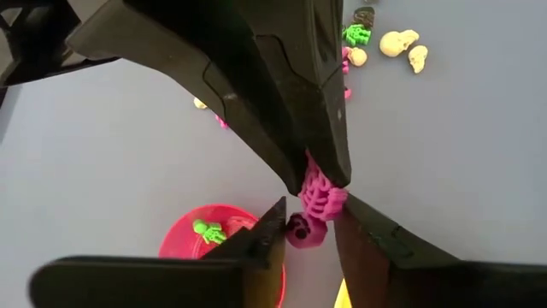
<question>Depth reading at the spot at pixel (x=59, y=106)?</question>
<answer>35.3 centimetres</answer>
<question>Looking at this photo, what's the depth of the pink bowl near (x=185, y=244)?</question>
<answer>26.8 centimetres</answer>
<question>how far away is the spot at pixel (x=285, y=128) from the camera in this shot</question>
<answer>9.0 centimetres</answer>
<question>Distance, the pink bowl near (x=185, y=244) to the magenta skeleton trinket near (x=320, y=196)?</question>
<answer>21.8 centimetres</answer>
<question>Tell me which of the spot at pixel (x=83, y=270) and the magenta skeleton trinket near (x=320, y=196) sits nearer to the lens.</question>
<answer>The spot at pixel (x=83, y=270)</answer>
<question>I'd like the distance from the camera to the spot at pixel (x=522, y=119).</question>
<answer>23.8 centimetres</answer>
